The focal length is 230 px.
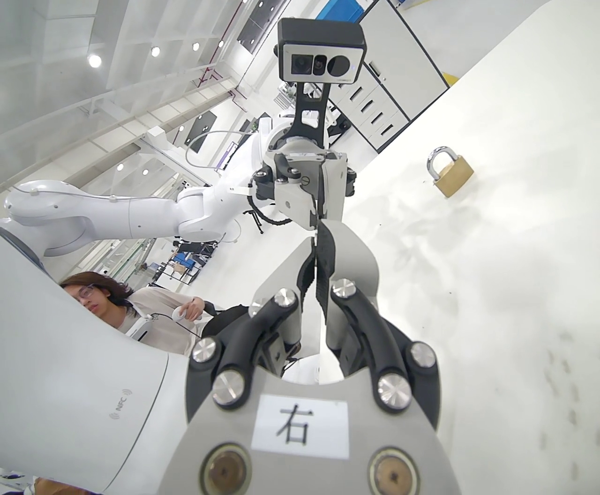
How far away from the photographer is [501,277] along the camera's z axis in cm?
19.4

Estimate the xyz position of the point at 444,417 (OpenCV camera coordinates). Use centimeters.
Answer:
(11.4, 15.0, 17.2)

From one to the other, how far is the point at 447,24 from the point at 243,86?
15.555 feet

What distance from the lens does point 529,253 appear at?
185 mm

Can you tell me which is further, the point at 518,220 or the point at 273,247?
the point at 273,247

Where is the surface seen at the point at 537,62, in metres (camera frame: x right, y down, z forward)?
(0.328, -0.244, 0.277)

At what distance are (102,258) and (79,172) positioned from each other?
2.029 meters

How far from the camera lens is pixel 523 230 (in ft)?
0.655

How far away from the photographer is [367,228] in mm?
415

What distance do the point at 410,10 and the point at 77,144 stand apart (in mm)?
6941

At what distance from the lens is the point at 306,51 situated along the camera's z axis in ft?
0.527

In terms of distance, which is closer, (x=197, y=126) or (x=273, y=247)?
(x=273, y=247)

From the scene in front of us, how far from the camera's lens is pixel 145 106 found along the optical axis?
4.518 metres

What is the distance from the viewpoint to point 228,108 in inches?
220.80

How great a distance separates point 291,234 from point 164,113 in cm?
422.2

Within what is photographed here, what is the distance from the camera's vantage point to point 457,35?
2181 mm

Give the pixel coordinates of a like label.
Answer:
(300,426)

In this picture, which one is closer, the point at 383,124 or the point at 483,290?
the point at 483,290
